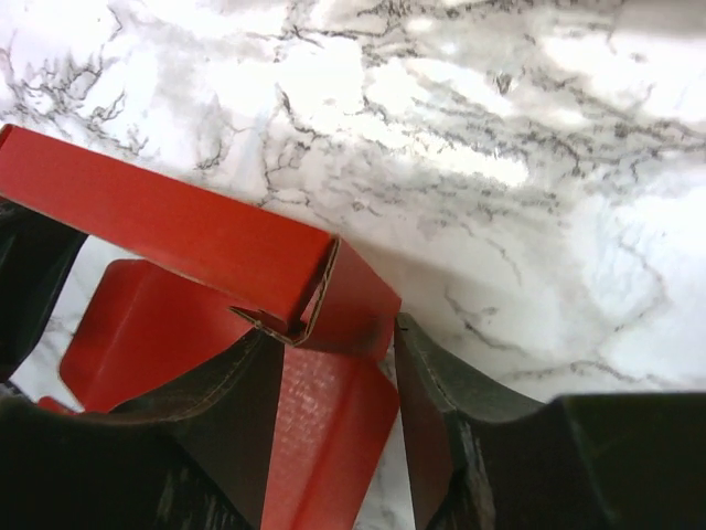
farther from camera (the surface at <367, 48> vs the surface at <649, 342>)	the surface at <367, 48>
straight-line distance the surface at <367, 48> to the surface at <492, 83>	2 inches
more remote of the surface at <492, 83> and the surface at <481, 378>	the surface at <492, 83>
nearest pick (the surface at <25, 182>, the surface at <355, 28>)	the surface at <25, 182>
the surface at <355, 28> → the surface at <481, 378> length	6 inches
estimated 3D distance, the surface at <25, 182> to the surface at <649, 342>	8 inches
